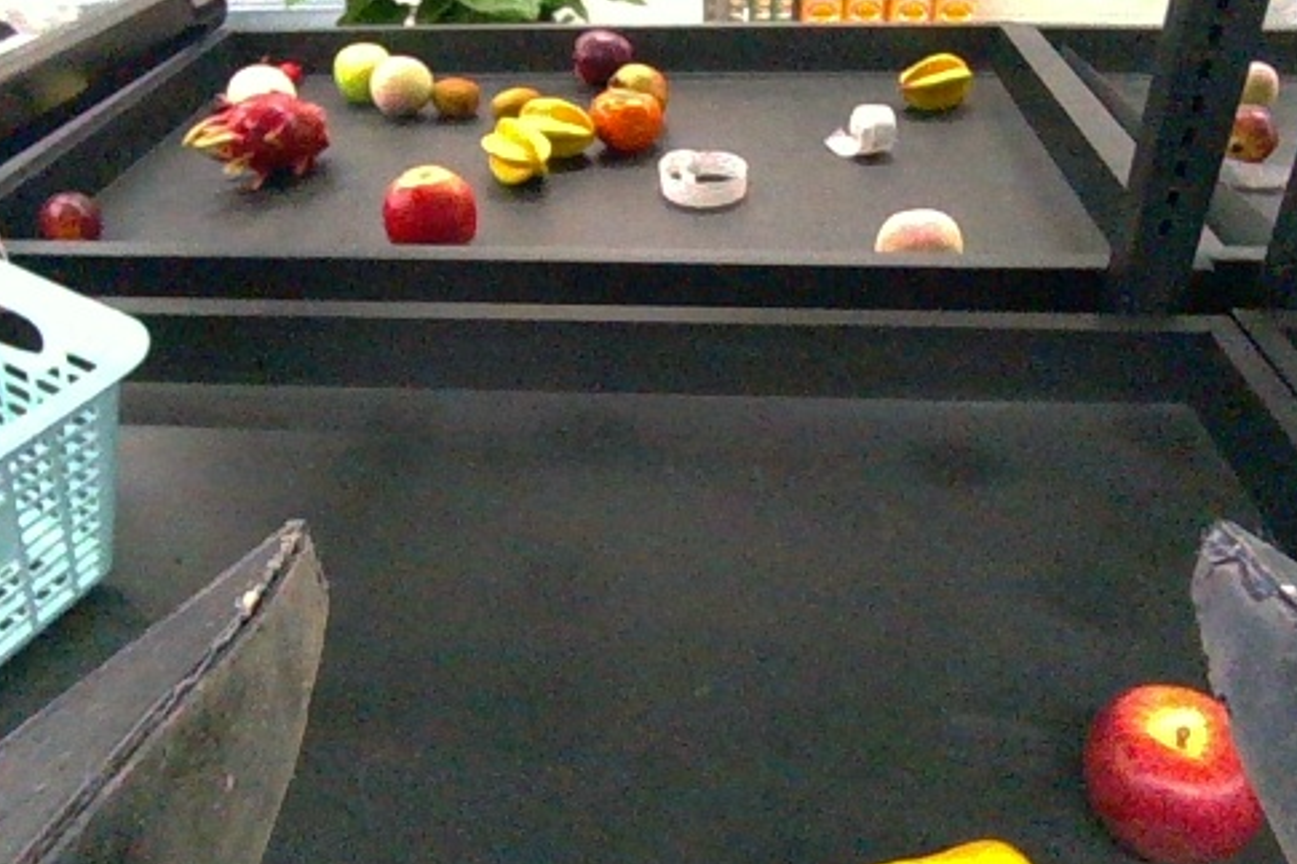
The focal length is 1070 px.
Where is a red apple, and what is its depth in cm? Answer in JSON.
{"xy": [429, 201], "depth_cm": 101.3}
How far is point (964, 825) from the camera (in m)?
0.532
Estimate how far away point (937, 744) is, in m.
0.574
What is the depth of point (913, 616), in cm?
65.4
